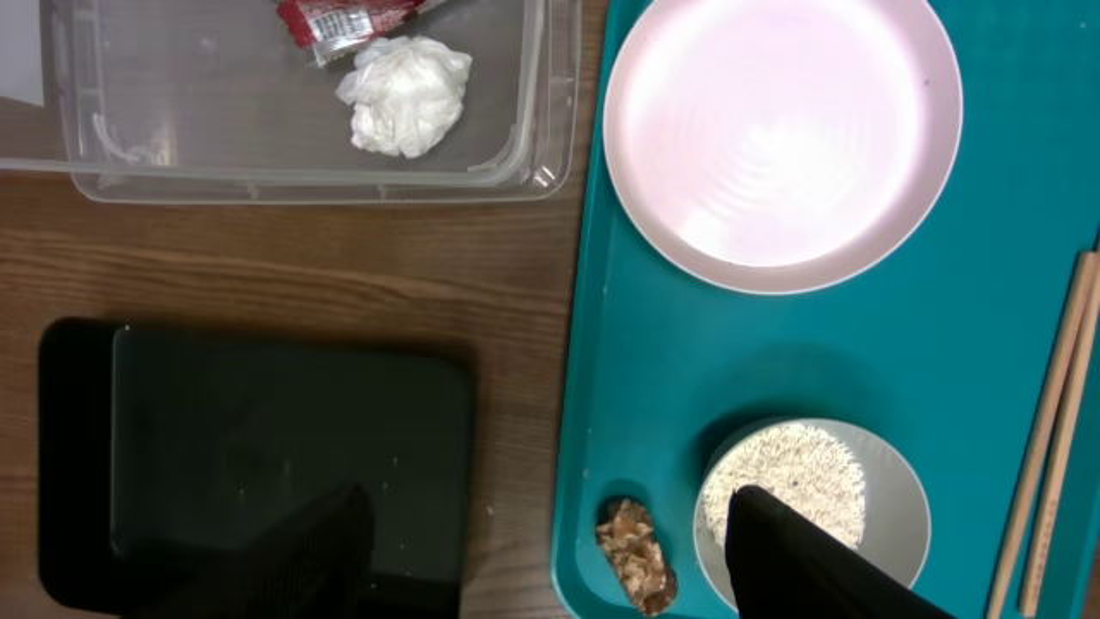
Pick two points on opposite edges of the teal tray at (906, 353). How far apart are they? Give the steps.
Real size ≈ 27.5 cm
Edge pixels: (574, 309), (1059, 309)
Apparent size = 1059 - 574 = 485 px
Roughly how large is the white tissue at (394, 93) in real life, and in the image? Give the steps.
Real size ≈ 7.2 cm
Edge pixels: (340, 82), (461, 107)
Apparent size = √((461 - 340)² + (107 - 82)²) = 124 px
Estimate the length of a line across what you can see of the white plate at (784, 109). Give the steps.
Real size ≈ 18.6 cm
Edge pixels: (605, 147), (956, 147)
Apparent size = 956 - 605 = 351 px
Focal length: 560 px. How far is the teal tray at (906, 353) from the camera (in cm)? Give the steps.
Distance = focal length × real size / apparent size = 560 × 27.5 / 485 = 31.8 cm
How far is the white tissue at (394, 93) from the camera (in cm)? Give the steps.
Distance = focal length × real size / apparent size = 560 × 7.2 / 124 = 32.5 cm
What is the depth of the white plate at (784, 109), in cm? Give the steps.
Distance = focal length × real size / apparent size = 560 × 18.6 / 351 = 29.7 cm
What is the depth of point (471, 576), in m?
0.366
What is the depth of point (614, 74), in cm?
30.7
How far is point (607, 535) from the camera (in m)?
0.339
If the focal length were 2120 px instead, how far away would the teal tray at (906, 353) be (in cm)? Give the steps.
Distance = focal length × real size / apparent size = 2120 × 27.5 / 485 = 120.2 cm
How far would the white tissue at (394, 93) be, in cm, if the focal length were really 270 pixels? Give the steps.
Distance = focal length × real size / apparent size = 270 × 7.2 / 124 = 15.7 cm
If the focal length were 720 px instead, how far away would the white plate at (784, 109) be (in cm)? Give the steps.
Distance = focal length × real size / apparent size = 720 × 18.6 / 351 = 38.2 cm
